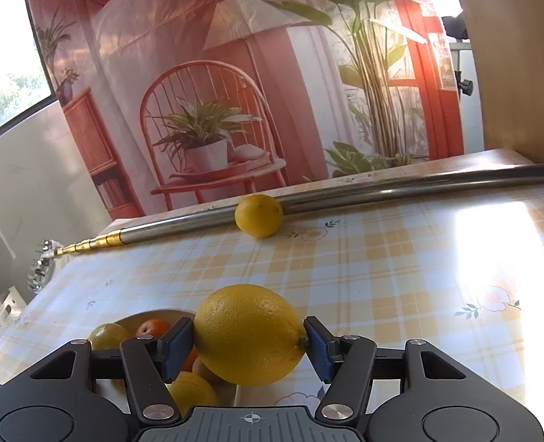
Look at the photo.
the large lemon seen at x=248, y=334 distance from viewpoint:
4 in
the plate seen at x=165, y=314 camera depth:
10 in
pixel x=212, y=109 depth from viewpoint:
31 in
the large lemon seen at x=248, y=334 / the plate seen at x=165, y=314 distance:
7 in
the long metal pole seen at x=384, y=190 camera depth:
15 in
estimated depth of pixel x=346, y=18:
24 in
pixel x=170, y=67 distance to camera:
30 in
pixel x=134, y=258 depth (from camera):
18 in
